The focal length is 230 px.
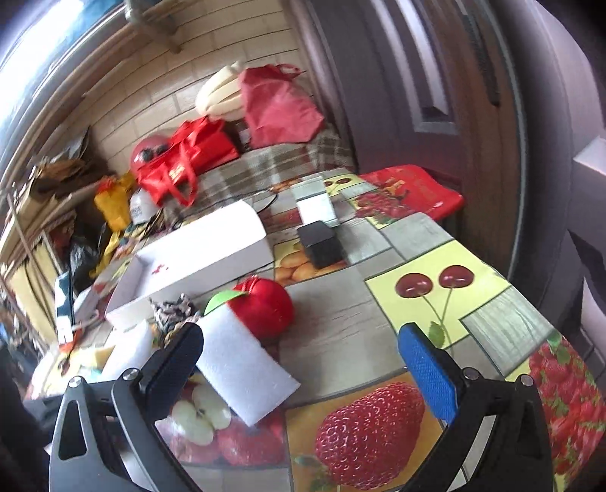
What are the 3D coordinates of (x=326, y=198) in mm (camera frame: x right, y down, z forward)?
(45, -101, 392)

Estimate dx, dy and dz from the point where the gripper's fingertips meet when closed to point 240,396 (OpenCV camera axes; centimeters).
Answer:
(-4.3, 6.1, 1.0)

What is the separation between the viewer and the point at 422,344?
0.083 metres

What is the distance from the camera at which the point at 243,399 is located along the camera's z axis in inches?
5.42

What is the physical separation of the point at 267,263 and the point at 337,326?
0.162 metres

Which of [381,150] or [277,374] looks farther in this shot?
[381,150]

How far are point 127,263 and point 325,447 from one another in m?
0.737

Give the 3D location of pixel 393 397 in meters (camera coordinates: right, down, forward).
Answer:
(0.064, 0.097, 0.131)

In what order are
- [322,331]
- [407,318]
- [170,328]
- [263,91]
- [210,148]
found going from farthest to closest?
[210,148]
[263,91]
[170,328]
[322,331]
[407,318]

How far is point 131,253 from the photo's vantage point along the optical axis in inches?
25.59

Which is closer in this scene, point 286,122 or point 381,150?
point 286,122

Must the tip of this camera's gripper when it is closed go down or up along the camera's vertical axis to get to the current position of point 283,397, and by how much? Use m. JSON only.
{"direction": "down", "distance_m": 0.063}

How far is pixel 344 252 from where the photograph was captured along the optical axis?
0.311m

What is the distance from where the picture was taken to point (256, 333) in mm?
196

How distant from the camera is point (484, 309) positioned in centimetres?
15.2

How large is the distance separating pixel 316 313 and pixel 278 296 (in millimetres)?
45

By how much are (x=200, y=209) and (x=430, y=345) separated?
0.879 metres

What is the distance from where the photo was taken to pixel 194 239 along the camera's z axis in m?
0.508

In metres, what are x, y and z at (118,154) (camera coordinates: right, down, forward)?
(-1.014, -0.572, 0.914)

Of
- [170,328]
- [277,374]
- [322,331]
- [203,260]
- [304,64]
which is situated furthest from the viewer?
[304,64]

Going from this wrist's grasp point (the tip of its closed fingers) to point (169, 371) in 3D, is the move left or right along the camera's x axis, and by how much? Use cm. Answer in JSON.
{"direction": "left", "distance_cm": 5.1}

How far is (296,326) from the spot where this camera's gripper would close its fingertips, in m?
0.100

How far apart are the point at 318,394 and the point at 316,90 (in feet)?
3.275

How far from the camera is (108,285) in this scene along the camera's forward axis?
0.493 metres

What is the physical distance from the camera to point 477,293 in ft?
0.551

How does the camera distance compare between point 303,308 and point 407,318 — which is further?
point 303,308

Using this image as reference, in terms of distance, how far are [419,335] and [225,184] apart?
817 mm
